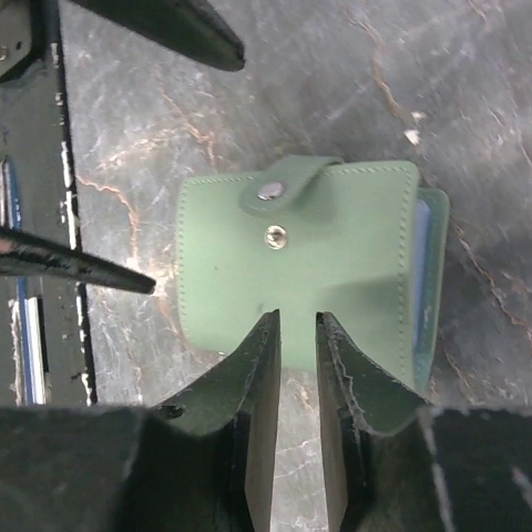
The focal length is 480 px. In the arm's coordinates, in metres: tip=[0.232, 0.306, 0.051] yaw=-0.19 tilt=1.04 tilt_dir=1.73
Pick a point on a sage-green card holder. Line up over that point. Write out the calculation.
Sage-green card holder: at (313, 235)
Going straight down, the gripper lands at: (358, 315)
Offset right in the picture ≈ -0.005 m
Offset up in the picture ≈ 0.030 m
Picture right, in the arm's axes = (cos(yaw), sin(yaw)) = (cos(-0.19), sin(-0.19)) = (0.982, -0.189)
Picture up, in the arm's axes = (-sin(yaw), cos(yaw)) = (0.189, 0.982)
Move = offset right × picture right + offset up × picture up = -0.005 × (0.982, -0.189) + 0.030 × (0.189, 0.982) = (0.001, 0.030) m
Target = tip + move = (0.232, 0.306) + (0.001, 0.030) = (0.233, 0.336) m
Length of the move = √(0.001² + 0.030²) = 0.030 m
Already lined up (within 0.02 m)? 0.030 ≥ 0.02, so no
